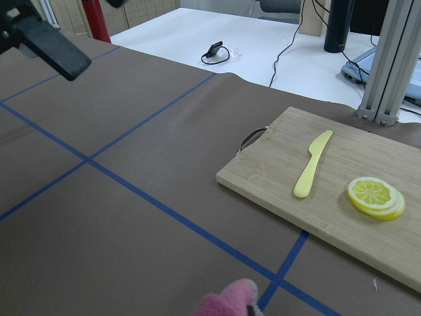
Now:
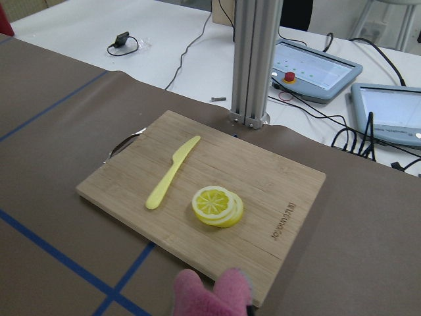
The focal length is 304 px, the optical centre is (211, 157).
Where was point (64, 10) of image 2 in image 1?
[153, 26]
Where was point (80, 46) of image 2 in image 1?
[174, 56]
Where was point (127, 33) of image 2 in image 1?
[220, 42]
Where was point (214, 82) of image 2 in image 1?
[313, 87]
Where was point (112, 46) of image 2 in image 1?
[205, 55]
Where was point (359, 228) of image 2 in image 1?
out of view
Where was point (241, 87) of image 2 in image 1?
[380, 80]
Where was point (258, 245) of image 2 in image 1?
out of view
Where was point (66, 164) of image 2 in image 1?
[197, 154]
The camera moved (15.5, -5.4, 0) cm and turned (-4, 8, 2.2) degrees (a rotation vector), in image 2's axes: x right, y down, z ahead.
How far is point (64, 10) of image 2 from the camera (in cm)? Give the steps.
Match in image 1: (153, 26)
Lens distortion: small
Corrected for the turn = (153, 26) rotated by (4, -8, -2.2) degrees = (99, -2)
Disparity in x = 99 − 64 = 35 px
Pixels from centre = 99 − 211 = -112 px
Depth = (focal length × move right − pixels from centre × move ahead) / disparity = (304 × 15.5 − (-112) × 0) / 35 = (4712 − 0) / 35 = 4712 / 35 = 134.6 cm
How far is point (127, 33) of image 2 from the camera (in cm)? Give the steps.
Match in image 1: (220, 42)
Lens distortion: small
Corrected for the turn = (220, 42) rotated by (4, -8, -2.2) degrees = (172, 17)
Disparity in x = 172 − 127 = 45 px
Pixels from centre = 172 − 211 = -39 px
Depth = (focal length × move right − pixels from centre × move ahead) / disparity = (304 × 15.5 − (-39) × 0) / 45 = (4712 − 0) / 45 = 4712 / 45 = 104.7 cm
